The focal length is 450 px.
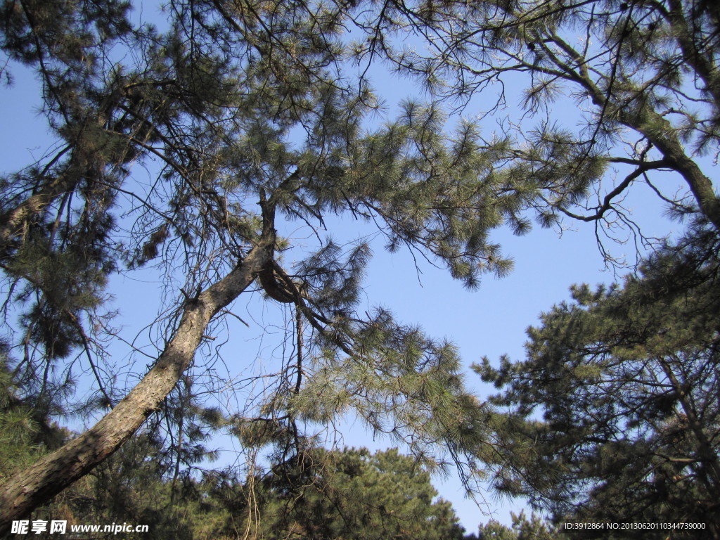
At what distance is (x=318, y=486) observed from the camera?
384 centimetres

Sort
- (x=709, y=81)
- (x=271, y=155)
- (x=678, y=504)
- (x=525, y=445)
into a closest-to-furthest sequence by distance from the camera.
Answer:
1. (x=709, y=81)
2. (x=525, y=445)
3. (x=271, y=155)
4. (x=678, y=504)

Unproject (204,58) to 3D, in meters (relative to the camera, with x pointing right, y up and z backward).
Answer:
(-1.30, 1.77, -3.80)

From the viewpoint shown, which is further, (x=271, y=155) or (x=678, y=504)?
(x=678, y=504)

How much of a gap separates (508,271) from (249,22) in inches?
123

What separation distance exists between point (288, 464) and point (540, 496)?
1.98 metres

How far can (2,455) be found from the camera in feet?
7.45

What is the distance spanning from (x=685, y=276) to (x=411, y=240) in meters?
2.14

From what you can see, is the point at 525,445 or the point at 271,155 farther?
the point at 271,155

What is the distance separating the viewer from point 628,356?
549cm

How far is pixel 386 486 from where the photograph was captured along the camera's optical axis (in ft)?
23.3

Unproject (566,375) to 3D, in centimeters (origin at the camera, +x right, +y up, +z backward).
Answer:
(314, -160, -688)

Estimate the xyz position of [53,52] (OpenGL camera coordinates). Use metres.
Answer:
(-2.25, 1.60, -3.33)

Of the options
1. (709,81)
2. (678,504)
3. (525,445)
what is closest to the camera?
(709,81)

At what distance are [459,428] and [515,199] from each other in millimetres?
2157

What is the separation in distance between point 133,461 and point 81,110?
2.71 m

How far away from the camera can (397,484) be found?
8.11 metres

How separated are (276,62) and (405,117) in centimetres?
120

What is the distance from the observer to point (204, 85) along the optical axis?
12.5ft

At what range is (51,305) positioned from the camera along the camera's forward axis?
3.08m

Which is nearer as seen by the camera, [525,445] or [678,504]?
[525,445]

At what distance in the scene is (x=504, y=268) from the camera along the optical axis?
441 cm

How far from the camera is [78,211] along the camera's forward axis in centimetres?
370
